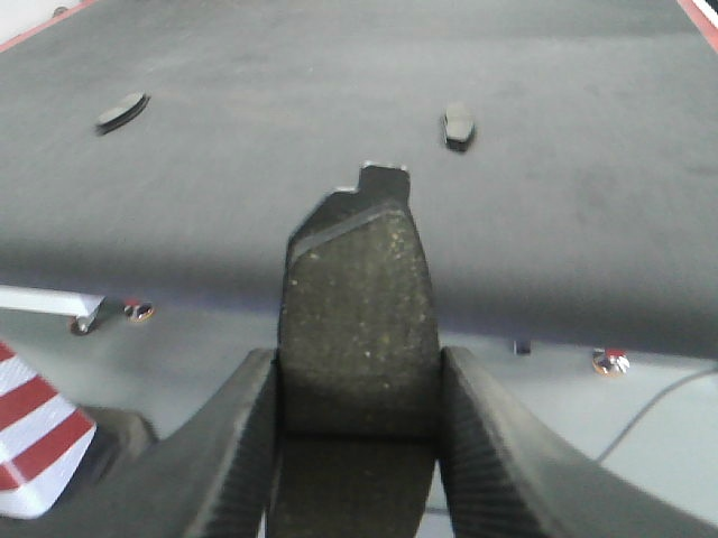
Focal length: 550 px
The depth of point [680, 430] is 1.319 meters.
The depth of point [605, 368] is 1.425 meters.
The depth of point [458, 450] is 0.100 meters.
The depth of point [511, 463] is 0.075 meters.
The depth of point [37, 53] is 1.059 meters.
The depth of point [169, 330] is 1.668 meters.
